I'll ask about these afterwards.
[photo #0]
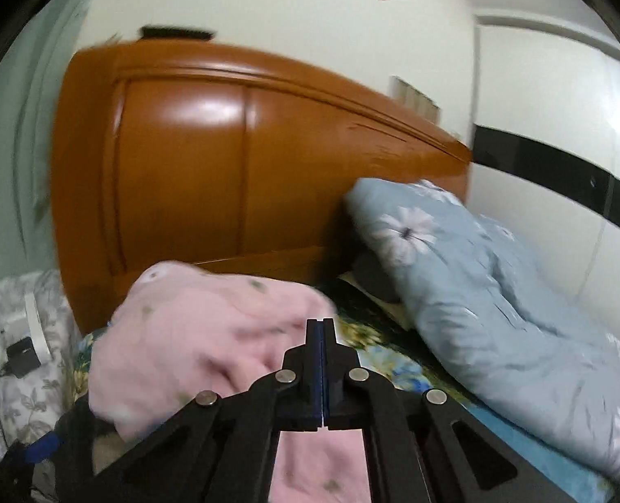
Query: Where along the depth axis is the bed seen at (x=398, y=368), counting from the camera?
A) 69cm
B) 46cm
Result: B
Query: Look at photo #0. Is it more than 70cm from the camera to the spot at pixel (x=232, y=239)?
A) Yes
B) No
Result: B
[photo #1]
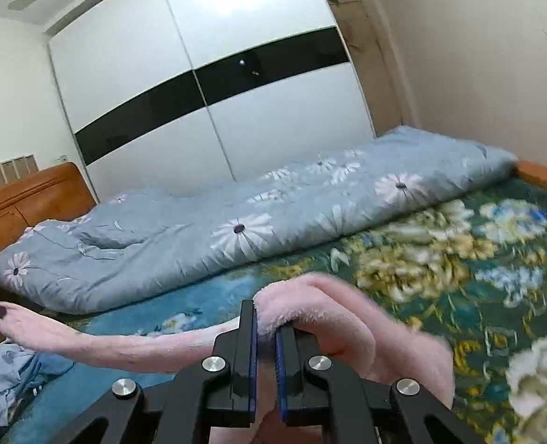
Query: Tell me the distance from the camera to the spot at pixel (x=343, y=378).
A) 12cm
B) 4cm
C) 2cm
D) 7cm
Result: D
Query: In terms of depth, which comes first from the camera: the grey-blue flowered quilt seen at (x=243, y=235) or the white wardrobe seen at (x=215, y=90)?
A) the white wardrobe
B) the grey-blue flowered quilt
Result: B
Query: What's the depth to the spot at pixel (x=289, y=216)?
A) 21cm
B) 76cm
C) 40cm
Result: B
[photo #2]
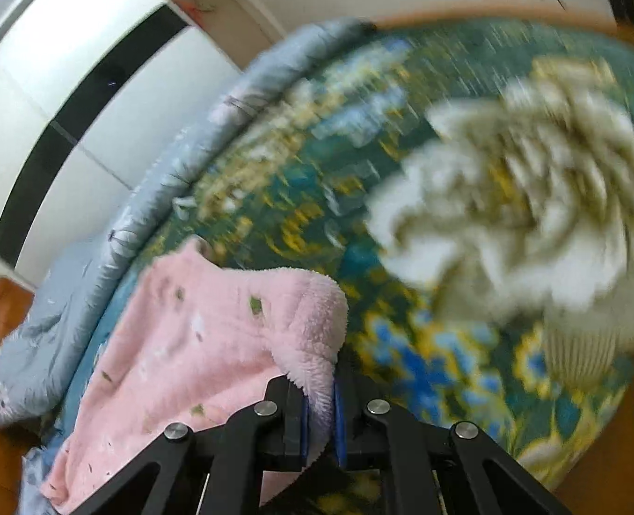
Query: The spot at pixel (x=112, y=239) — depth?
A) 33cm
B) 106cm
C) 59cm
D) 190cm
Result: C
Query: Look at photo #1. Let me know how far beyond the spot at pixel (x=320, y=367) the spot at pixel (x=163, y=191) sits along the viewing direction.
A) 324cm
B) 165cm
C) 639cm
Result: B
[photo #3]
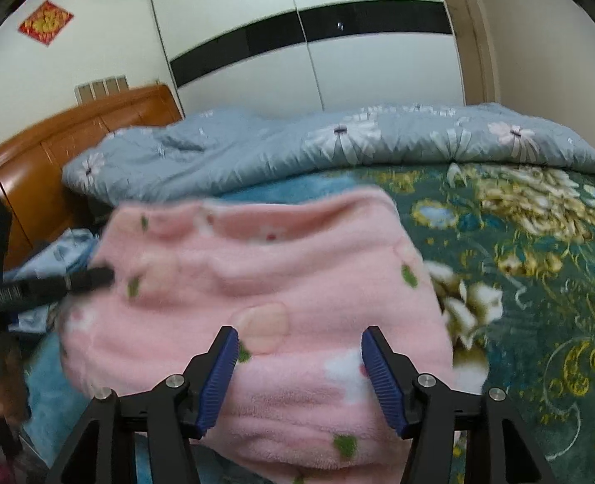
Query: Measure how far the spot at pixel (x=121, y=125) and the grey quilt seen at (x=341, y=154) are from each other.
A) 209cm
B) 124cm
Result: B
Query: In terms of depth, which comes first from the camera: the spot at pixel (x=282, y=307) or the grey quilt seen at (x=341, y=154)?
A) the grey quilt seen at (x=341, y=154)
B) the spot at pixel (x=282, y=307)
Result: B
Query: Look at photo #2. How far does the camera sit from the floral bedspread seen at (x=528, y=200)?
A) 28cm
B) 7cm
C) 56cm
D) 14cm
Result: D
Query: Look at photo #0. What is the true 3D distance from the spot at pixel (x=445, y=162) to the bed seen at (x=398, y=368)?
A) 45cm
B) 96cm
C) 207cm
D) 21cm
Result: B
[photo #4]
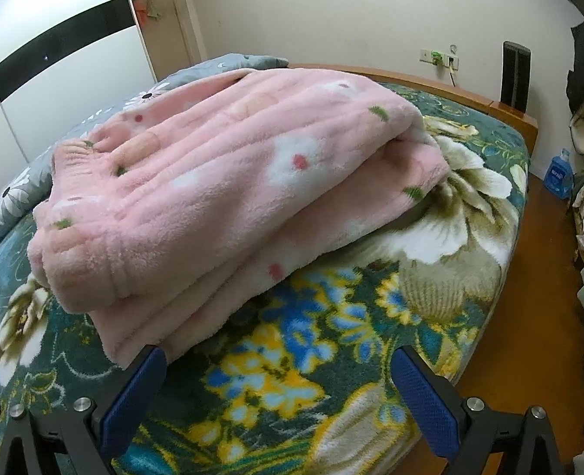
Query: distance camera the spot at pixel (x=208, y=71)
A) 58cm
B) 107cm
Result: A
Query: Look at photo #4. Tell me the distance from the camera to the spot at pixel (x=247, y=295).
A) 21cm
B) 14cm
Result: B
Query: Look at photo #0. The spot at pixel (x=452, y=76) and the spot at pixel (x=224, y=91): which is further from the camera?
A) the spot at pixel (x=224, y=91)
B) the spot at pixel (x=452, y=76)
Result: B
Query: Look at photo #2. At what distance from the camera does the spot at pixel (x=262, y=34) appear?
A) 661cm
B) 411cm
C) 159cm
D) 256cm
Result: D
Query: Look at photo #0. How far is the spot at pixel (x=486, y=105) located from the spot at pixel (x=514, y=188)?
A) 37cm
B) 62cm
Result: B
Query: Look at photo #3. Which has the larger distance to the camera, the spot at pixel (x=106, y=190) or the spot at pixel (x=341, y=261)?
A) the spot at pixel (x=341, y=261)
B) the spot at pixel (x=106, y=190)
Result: B
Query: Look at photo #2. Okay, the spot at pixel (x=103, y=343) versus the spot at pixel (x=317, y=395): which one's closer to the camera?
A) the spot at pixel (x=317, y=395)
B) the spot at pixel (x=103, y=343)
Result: A
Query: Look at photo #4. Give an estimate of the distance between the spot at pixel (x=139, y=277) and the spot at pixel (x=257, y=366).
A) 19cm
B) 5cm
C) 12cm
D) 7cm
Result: D
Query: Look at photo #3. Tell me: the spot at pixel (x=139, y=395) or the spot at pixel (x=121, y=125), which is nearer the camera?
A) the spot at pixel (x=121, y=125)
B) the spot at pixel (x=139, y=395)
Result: B
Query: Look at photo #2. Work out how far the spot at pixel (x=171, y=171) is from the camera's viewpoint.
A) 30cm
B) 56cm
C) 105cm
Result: B
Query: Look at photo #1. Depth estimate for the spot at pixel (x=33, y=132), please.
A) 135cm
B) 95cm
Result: A
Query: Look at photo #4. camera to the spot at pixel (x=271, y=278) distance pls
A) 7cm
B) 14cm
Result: B
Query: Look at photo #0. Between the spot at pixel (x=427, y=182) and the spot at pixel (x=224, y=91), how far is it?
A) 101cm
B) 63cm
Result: B
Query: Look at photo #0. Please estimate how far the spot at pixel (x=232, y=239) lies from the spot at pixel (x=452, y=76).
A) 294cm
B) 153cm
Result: B
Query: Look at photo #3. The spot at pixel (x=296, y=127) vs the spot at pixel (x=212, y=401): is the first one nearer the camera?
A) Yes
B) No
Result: B
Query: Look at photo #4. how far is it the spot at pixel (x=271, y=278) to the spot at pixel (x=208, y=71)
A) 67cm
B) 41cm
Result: A
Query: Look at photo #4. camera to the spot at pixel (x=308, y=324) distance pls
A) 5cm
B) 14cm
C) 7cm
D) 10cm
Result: B
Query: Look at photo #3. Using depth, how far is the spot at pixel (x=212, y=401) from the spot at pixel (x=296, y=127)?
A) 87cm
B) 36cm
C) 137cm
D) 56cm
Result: A
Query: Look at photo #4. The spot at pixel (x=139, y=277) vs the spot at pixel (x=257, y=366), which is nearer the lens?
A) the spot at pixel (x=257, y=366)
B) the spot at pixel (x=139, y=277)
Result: B
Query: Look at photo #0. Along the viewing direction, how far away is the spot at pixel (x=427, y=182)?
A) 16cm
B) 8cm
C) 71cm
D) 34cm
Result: C
